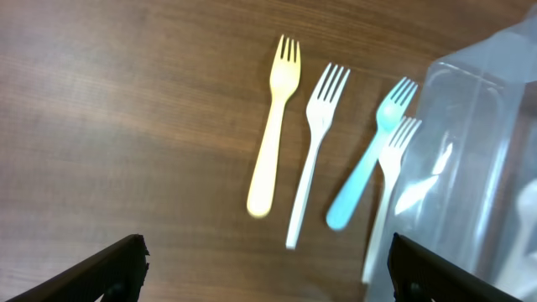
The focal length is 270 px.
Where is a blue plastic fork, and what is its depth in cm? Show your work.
Pixel: (394, 105)
Endpoints: (331, 227), (407, 79)
Apparent size = √((407 − 331)² + (227 − 79)²) = 166 px
True size ≈ 16.6 cm
Distance = focal length × true size / apparent size = 270 × 16.6 / 166 = 27.0 cm
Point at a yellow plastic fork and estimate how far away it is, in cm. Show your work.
Pixel: (286, 66)
Endpoints: (256, 217), (292, 40)
Apparent size = √((292 − 256)² + (217 − 40)²) = 181 px
True size ≈ 16.2 cm
Distance = focal length × true size / apparent size = 270 × 16.2 / 181 = 24.2 cm
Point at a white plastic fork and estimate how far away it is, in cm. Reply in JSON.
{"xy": [323, 100], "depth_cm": 25.1}
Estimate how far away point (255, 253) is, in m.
0.247
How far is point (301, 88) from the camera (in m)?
0.250
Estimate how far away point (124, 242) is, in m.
0.084
